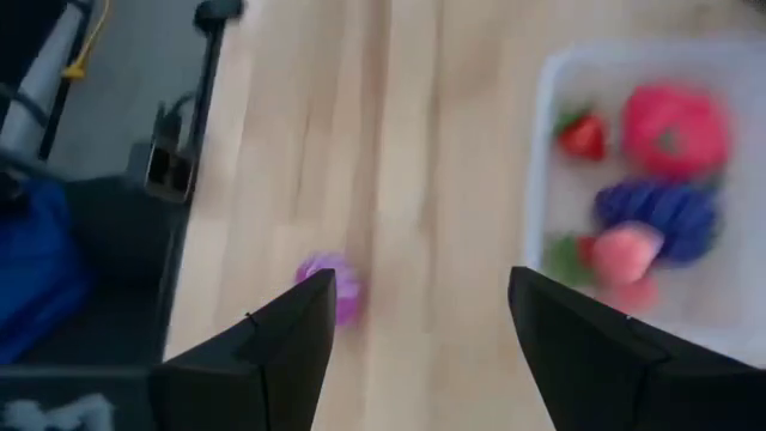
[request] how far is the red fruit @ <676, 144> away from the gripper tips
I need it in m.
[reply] 0.203
